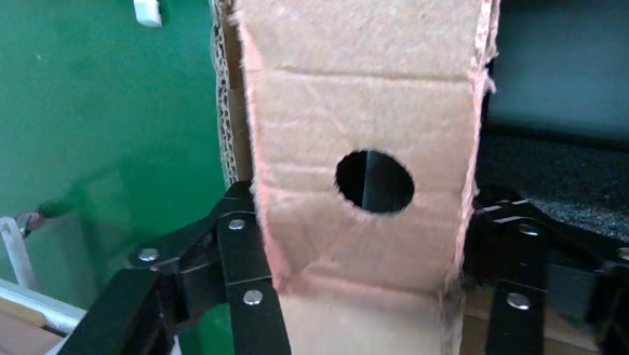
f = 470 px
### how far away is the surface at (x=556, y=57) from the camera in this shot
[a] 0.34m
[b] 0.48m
a

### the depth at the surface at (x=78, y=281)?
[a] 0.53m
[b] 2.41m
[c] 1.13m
b

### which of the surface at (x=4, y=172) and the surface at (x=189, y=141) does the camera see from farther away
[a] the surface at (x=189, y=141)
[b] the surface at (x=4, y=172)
b

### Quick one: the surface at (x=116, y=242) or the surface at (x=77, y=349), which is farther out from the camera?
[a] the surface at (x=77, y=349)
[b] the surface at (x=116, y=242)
b

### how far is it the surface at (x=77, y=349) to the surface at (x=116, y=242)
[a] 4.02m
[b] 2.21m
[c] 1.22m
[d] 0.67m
b

